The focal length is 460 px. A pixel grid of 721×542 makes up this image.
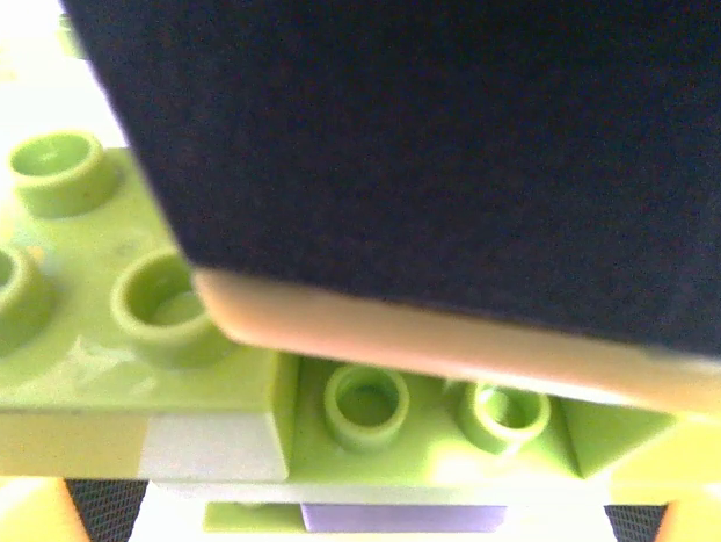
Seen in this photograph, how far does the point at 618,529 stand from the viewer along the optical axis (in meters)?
0.085

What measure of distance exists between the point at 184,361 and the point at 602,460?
4.6cm

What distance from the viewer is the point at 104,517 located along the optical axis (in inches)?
3.14

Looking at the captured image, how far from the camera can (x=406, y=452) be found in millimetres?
54

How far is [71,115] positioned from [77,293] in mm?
279

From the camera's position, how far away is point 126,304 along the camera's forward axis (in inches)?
1.66

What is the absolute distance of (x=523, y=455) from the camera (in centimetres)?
5.5

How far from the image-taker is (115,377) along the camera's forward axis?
0.042 meters

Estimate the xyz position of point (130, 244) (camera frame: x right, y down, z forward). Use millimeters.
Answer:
(-25, -3, 49)

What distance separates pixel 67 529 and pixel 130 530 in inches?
0.81

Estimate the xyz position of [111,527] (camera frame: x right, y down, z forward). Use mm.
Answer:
(-45, 47, 82)

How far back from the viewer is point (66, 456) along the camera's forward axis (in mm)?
50

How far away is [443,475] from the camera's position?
0.052 m

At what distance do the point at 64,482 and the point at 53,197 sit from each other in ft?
0.156

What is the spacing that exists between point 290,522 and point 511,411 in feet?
0.183

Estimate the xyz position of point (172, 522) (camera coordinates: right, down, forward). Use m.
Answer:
(-0.057, 0.076, 0.136)

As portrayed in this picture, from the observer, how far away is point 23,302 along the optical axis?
42mm
